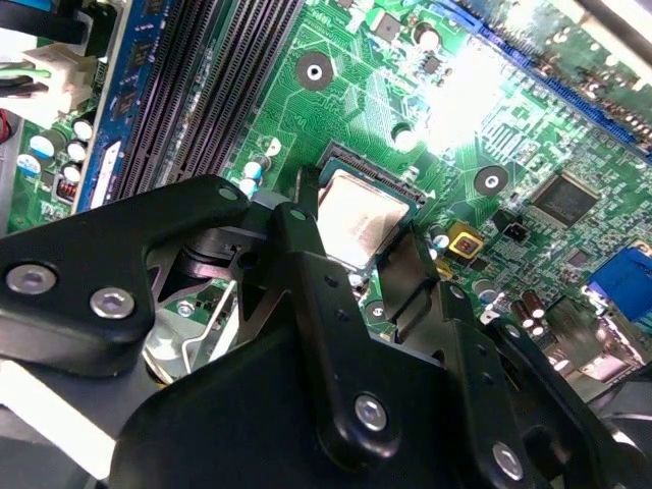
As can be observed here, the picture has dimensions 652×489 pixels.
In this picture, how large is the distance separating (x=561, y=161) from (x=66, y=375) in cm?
15.7

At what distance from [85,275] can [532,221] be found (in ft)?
0.497

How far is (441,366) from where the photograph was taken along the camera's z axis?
92 mm

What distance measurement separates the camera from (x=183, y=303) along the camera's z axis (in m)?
0.181

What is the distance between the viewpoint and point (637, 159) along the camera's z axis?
142mm

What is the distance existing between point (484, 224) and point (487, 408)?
0.310 ft

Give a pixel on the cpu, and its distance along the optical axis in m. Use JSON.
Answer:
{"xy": [359, 213], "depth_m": 0.147}

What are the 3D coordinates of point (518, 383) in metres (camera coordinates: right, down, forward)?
(0.052, 0.038, 0.107)

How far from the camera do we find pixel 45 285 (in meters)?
0.062

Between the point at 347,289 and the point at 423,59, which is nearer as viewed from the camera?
the point at 347,289

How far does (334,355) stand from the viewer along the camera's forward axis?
70 millimetres

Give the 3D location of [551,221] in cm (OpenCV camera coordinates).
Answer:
(8.8, -0.8, 15.6)

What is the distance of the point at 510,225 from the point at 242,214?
96 millimetres

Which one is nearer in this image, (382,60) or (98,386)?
(98,386)

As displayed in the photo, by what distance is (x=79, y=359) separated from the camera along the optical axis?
0.061 metres

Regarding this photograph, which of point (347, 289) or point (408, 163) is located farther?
point (408, 163)

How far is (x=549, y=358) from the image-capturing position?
0.617ft

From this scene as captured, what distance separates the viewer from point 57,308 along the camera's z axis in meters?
0.060
